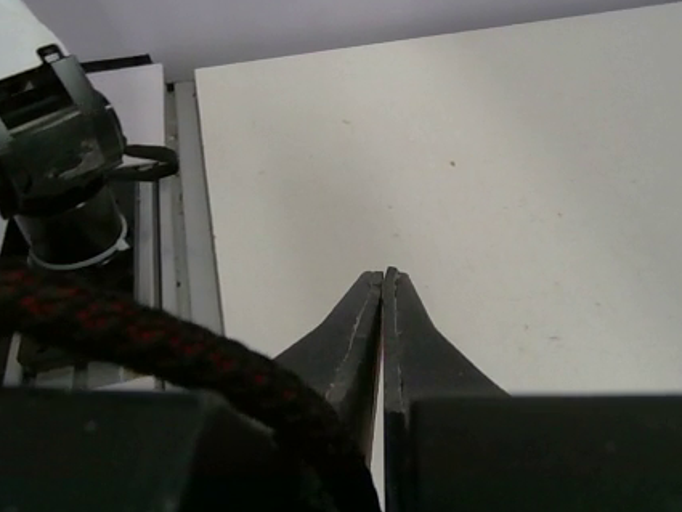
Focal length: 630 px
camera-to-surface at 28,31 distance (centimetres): 37
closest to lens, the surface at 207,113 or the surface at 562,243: surface at 562,243
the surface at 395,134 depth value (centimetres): 58
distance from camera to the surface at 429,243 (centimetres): 47
